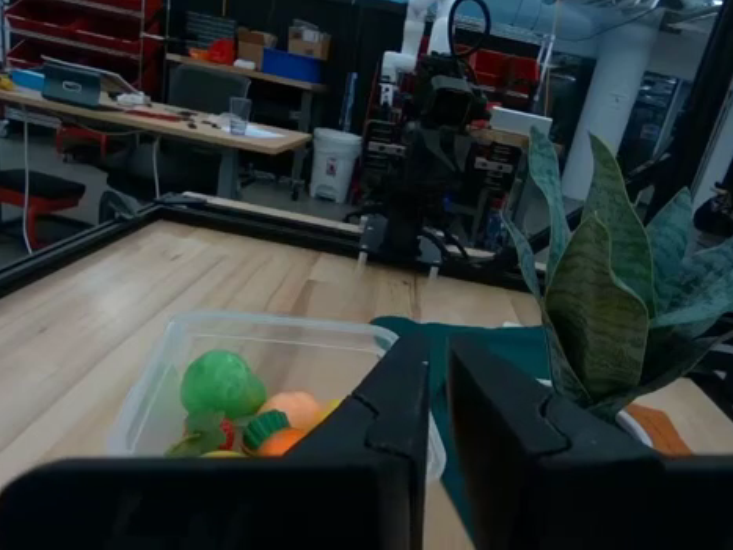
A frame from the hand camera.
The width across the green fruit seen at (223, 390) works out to 54 mm.
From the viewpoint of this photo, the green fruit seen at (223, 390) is 337 mm away.
